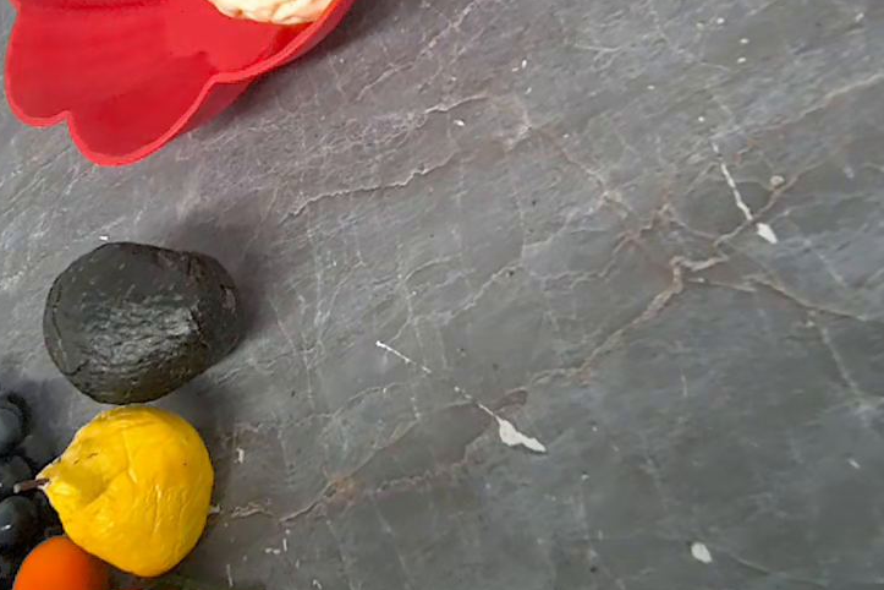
Is the dark avocado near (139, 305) closer to the left or right edge of the photo?
(1) right (2) left
Answer: (2) left
Which way, right or left, is the wrong direction to pan the camera to centre the dark avocado?
(1) right (2) left
Answer: (1) right
